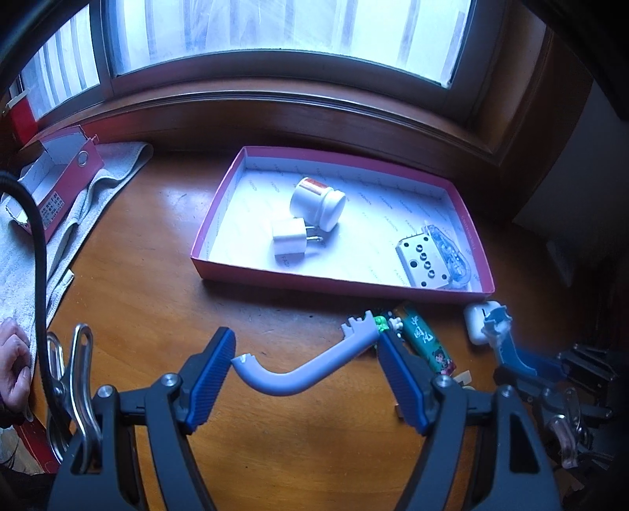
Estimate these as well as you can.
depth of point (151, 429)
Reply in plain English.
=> From where the picture was taken, point (151, 429) is about 4.7 cm away.
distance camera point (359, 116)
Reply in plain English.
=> The estimated depth of point (359, 116) from the camera is 23.2 cm.
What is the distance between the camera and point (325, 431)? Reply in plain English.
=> Looking through the camera, point (325, 431) is about 14.3 cm away.
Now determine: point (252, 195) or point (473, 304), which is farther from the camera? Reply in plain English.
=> Of the two, point (252, 195) and point (473, 304), the farther is point (252, 195).
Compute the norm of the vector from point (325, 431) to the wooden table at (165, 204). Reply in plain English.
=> The real-world distance between point (325, 431) and the wooden table at (165, 204) is approximately 28.2 cm.
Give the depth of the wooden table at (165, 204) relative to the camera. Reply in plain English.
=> The estimated depth of the wooden table at (165, 204) from the camera is 24.5 cm.
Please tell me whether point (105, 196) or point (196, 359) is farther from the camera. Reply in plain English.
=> Given point (105, 196) and point (196, 359), the farther one from the lens is point (105, 196).
